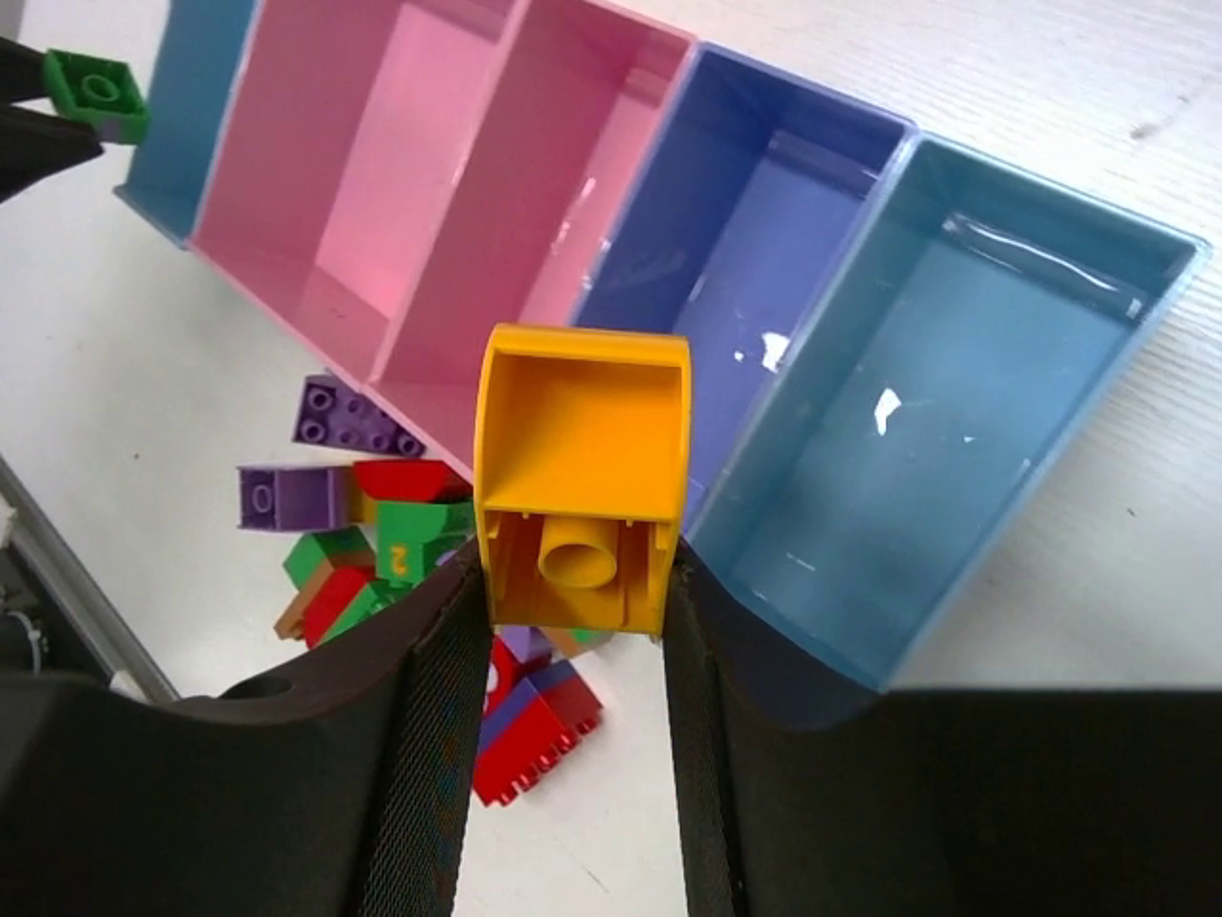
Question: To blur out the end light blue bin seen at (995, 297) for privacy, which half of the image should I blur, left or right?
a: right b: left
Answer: a: right

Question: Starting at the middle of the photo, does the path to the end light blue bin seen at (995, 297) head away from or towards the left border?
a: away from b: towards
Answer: a: away from

